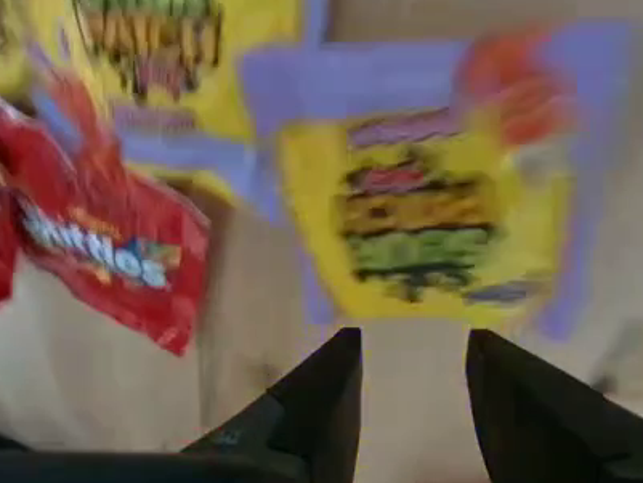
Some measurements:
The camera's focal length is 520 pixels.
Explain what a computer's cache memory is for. It keeps frequently used data close to the processor so that it can be reached faster.
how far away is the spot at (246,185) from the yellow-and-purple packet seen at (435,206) approx 5.6cm
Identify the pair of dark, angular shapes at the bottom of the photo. The gripper's jaws
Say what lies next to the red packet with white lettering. A yellow packet with a purple border lies next to it.
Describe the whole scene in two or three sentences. Several colorful candy packets lie on a pale, light brown surface, seen from above in a blurry picture. Some are red and others are yellow with purple borders. The dark jaws of a gripper reach in from the bottom edge.
